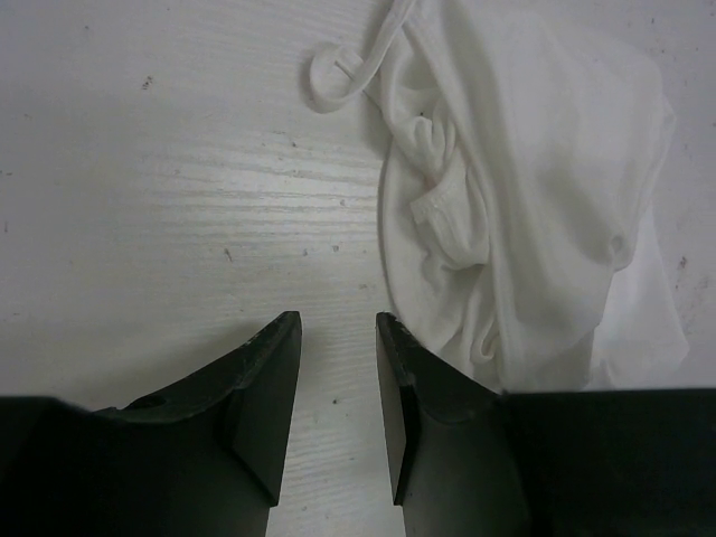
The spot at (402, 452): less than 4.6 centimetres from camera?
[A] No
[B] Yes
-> [A] No
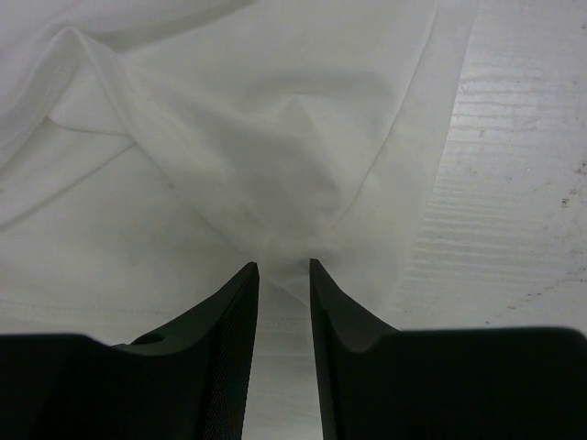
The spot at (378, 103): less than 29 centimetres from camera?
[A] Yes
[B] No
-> [A] Yes
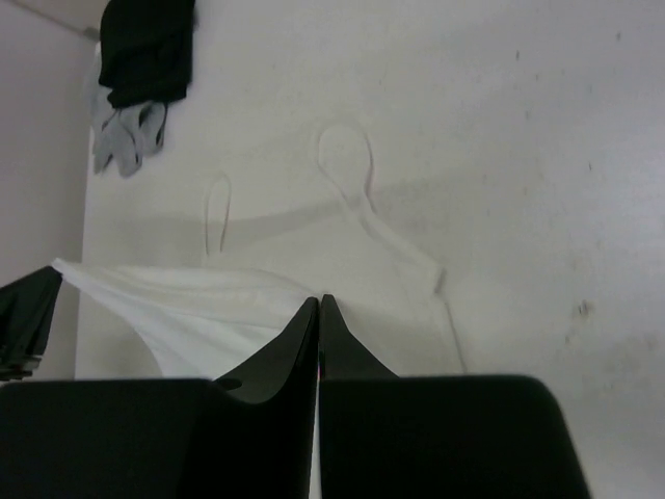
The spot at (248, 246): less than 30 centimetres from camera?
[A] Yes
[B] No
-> [B] No
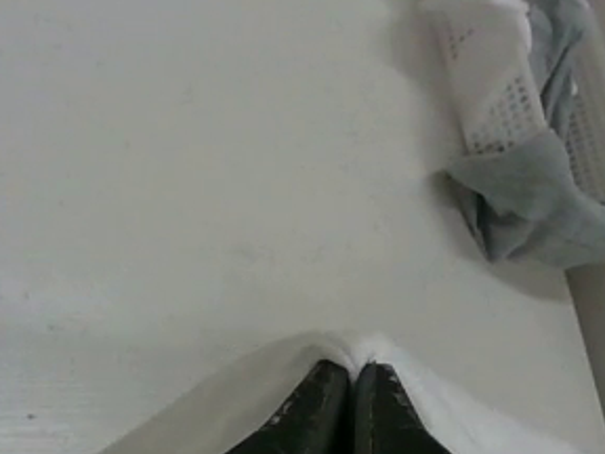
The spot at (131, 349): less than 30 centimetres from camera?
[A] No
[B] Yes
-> [A] No
